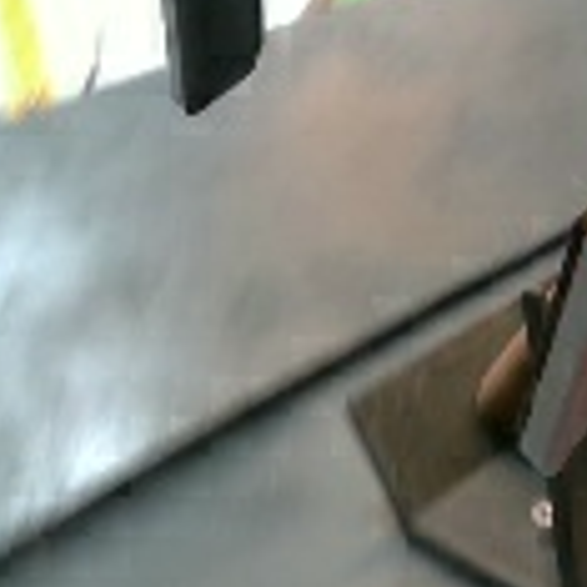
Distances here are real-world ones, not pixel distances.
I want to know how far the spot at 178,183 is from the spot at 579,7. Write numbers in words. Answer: thirty-four centimetres
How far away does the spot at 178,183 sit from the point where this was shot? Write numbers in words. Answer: forty-six centimetres
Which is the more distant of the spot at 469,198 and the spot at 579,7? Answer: the spot at 579,7
